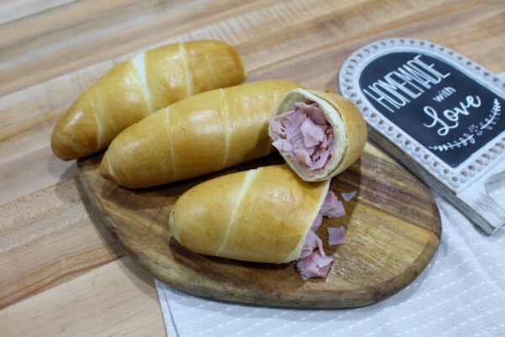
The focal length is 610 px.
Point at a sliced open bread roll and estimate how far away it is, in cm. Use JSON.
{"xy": [248, 216], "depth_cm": 41.1}
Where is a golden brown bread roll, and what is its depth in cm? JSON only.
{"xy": [196, 136], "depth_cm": 44.9}
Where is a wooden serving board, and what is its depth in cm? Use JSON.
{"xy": [353, 273], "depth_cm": 42.4}
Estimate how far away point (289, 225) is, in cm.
40.7
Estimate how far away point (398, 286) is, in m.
0.42
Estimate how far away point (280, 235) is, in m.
0.41
